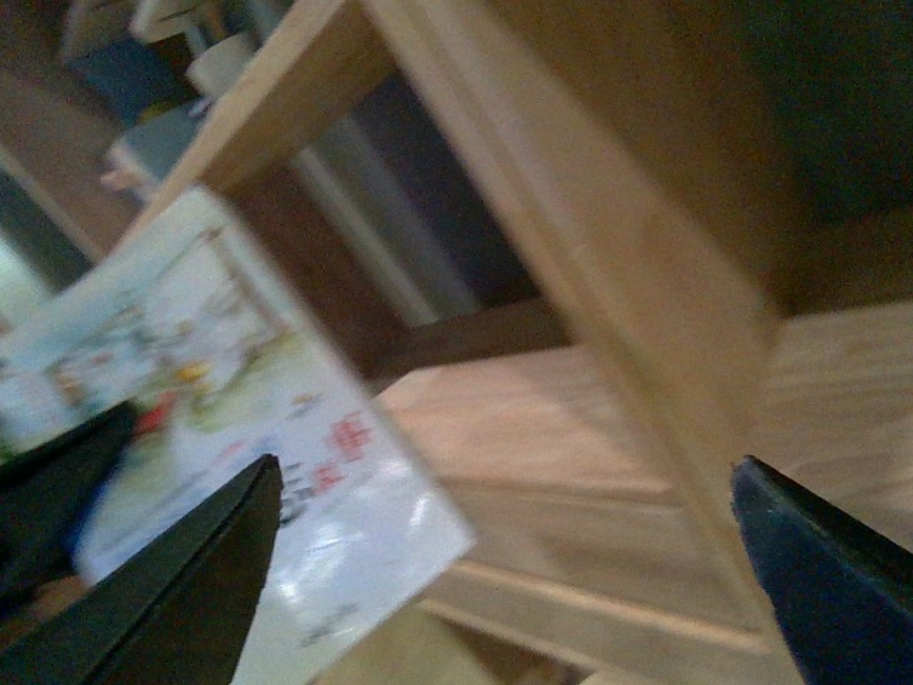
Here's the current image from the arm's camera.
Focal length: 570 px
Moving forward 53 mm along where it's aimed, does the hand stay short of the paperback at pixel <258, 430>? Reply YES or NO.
YES.
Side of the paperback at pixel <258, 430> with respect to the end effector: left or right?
Confirmed: left.
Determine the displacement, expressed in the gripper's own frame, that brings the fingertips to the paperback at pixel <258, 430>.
It's 86 mm left, 70 mm down and 102 mm forward in the gripper's frame.
